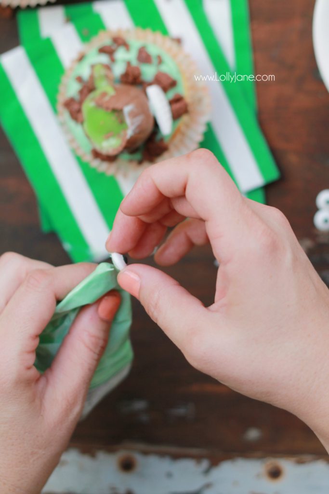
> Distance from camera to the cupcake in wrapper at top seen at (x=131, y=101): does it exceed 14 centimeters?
yes
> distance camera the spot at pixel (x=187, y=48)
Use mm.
334
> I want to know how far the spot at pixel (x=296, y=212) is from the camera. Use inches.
12.9
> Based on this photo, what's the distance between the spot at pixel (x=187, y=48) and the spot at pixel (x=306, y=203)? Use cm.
9.4
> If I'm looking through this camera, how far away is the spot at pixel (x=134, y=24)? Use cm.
33.4
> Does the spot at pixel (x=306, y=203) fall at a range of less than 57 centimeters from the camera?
yes
